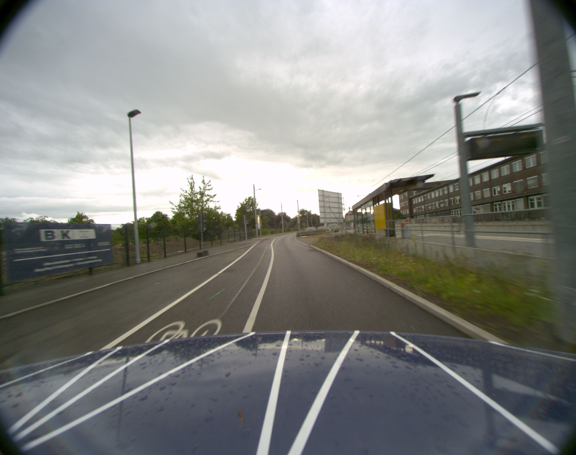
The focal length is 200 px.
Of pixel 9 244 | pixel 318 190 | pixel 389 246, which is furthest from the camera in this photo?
pixel 318 190

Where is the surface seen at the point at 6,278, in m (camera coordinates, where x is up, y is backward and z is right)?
(-1.37, -5.69, -7.94)

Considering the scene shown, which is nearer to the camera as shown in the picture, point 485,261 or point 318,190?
point 485,261

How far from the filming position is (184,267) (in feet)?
32.5

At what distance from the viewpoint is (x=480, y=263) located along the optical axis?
4994 mm

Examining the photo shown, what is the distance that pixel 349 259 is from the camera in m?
9.18

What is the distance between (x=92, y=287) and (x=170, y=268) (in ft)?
9.88

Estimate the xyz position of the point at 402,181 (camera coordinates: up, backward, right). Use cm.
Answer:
(257, -1070, 599)

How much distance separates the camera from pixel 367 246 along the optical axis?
37.0 ft

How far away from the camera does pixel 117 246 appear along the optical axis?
9300 millimetres

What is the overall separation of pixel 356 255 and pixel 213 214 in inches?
1312

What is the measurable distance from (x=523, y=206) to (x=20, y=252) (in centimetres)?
6295

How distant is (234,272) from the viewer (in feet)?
26.5

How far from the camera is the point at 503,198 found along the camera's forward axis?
140ft

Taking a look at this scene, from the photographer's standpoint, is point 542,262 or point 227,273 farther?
point 227,273

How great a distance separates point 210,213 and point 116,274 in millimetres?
32936

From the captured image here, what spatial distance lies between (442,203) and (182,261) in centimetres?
7957

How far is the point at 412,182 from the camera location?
1121cm

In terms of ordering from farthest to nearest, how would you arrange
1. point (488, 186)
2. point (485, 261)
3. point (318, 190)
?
point (488, 186) > point (318, 190) > point (485, 261)

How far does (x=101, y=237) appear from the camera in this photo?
8552 millimetres

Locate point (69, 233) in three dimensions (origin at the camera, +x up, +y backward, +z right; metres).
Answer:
(-0.12, -7.35, -7.98)

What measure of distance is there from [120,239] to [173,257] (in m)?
3.82

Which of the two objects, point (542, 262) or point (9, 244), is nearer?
point (542, 262)
